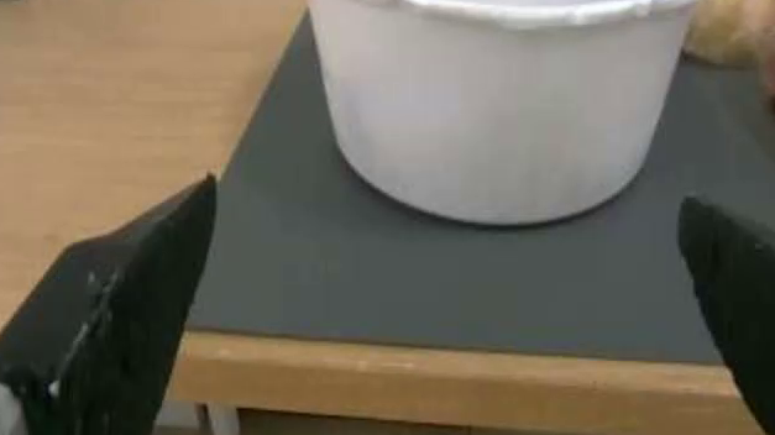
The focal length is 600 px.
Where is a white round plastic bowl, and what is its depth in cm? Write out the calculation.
Location: (450, 93)
Opposite edges: (319, 48), (679, 48)
Apparent span = 679 - 319 = 360 px
Real span ≈ 16.8 cm
Distance from the camera = focal length * real span / apparent span = 600 * 16.8 / 360 = 28.0 cm
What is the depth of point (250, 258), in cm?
28.5
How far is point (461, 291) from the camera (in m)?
0.267
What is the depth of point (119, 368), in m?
0.090
